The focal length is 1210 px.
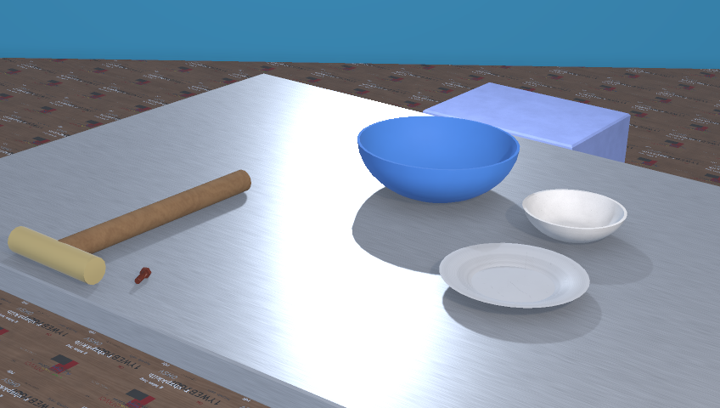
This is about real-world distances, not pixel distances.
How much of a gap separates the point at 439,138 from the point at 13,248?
0.524 m

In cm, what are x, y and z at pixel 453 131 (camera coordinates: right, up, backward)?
(11.2, 8.7, -143.9)

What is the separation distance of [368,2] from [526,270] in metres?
3.562

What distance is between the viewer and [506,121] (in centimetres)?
257.7

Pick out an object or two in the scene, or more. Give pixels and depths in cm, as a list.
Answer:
- hammer (120, 229): 119.8 cm

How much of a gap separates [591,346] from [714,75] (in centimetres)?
393.9

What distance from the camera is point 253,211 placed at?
51.33 inches

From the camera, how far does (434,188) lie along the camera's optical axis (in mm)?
1289

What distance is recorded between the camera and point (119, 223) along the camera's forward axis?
3.940 ft

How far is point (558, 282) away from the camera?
1152mm

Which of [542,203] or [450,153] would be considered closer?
[542,203]

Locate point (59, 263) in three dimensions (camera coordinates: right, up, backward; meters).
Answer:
(-0.281, -0.055, -1.131)

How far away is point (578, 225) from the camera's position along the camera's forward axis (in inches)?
50.71

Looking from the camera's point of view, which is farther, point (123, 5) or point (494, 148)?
point (123, 5)

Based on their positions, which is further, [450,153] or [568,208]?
[450,153]

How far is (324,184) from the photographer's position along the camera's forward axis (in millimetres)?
1386

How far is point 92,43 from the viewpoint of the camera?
462.7cm

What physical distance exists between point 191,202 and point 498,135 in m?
0.372
